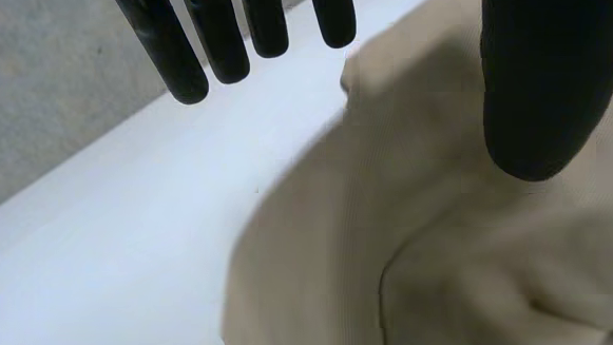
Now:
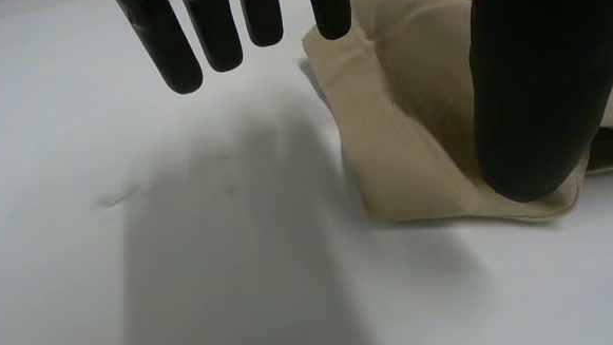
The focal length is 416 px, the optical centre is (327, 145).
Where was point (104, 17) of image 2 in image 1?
[66, 250]
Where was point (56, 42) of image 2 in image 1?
[21, 311]
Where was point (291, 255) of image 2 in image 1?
out of view
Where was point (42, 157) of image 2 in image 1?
out of view
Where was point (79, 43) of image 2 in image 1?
[44, 310]
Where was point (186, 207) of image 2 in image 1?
out of view
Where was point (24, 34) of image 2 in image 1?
out of view
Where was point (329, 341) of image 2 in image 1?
out of view
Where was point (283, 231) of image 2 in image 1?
out of view
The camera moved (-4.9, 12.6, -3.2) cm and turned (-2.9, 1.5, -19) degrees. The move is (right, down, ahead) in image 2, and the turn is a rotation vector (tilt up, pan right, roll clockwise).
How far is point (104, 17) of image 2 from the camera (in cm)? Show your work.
Same point in image 1: (66, 250)
Lens distortion: small
Without the rotation = (66, 250) rotated by (2.9, -1.5, 19) degrees = (35, 137)
Shift in y = 137 - 17 = 120 px
Pixels from centre = 137 - 145 = -8 px
Depth = (focal length × move down - pixels from centre × move ahead) / shift = (416 × 12.6 - (-8) × (-3.2)) / 120 = (5241.6 - 25.6) / 120 = 5216 / 120 = 43.5 cm
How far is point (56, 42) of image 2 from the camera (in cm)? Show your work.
Same point in image 1: (21, 311)
Lens distortion: small
Without the rotation = (21, 311) rotated by (2.9, -1.5, 19) degrees = (-27, 180)
Shift in y = 180 - 42 = 138 px
Pixels from centre = 180 - 145 = 35 px
Depth = (focal length × move down - pixels from centre × move ahead) / shift = (416 × 12.6 - 35 × (-3.2)) / 138 = (5241.6 - (-112)) / 138 = 5353.6 / 138 = 38.8 cm
